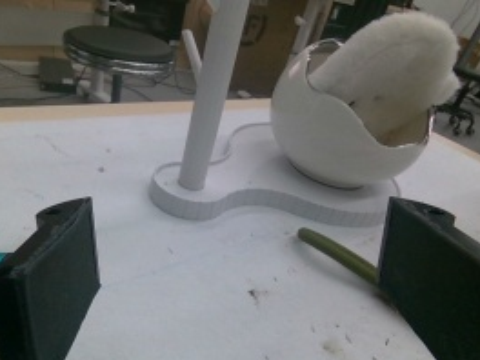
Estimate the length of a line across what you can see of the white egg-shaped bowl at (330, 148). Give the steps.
Actual size ≈ 12.4 cm
Opposite edges: (280, 78), (405, 170)
Size in the image = √((405 - 280)² + (170 - 78)²) = 155 px
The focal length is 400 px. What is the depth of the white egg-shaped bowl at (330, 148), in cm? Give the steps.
Depth = focal length · actual size / size in the image = 400 · 12.4 / 155 = 32.0 cm
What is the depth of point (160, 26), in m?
2.571
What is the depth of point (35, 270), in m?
0.070
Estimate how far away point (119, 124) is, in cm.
38.1
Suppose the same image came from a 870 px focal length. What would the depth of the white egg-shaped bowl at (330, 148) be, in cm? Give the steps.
Depth = focal length · actual size / size in the image = 870 · 12.4 / 155 = 69.6 cm
